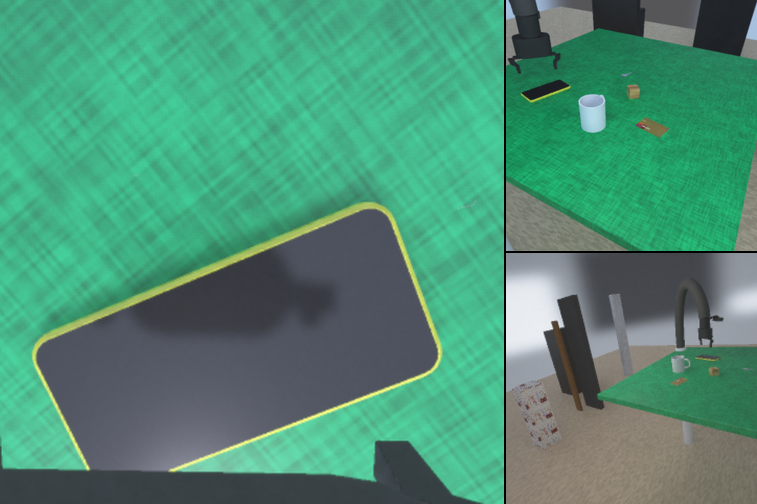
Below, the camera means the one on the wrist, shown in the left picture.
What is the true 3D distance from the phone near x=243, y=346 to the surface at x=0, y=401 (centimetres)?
Estimated: 10.8 cm.

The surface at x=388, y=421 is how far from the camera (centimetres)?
Roughly 23.6 cm.

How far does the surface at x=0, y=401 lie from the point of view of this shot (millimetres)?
That's 227 mm.

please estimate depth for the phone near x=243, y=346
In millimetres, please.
Around 219 mm.

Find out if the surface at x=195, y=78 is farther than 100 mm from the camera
Yes.

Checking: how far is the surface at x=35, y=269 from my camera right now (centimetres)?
The depth is 21.9 cm.

